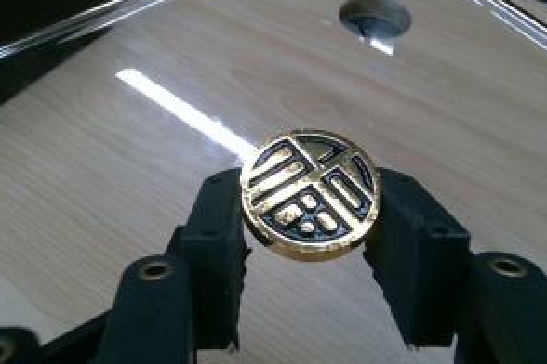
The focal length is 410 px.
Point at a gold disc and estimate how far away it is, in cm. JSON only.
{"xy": [311, 181], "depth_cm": 9.4}
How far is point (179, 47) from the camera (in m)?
0.263
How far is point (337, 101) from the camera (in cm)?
23.5
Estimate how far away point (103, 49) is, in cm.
26.2
